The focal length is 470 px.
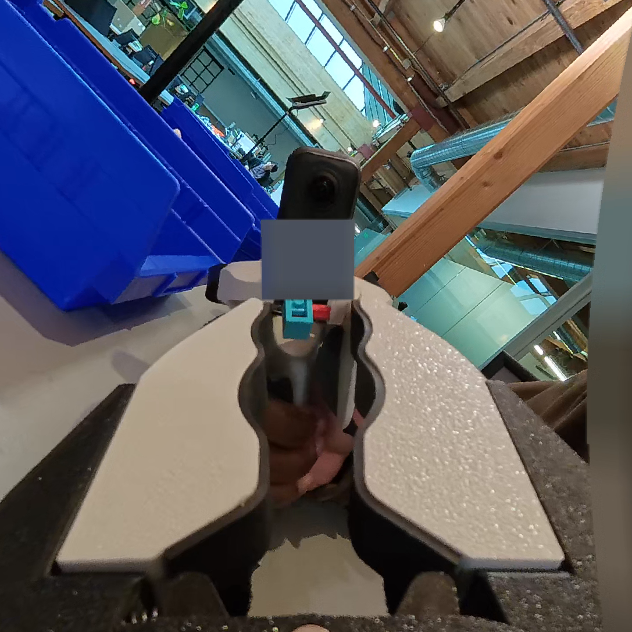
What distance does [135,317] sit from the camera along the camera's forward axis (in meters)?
0.342

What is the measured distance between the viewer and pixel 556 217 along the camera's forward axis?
3999 mm

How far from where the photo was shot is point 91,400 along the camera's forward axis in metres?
0.232

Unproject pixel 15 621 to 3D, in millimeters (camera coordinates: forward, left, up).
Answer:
(55, 36, -37)

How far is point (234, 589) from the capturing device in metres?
0.205

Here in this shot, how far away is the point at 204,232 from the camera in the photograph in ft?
1.471

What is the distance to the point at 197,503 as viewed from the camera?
69 millimetres

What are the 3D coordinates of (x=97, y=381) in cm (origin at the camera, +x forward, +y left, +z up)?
(24.8, 11.6, -3.6)

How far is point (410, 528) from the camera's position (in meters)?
0.066

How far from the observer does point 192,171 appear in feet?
1.458

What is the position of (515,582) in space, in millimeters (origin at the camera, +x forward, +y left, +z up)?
(59, -26, -35)

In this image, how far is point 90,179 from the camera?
251mm
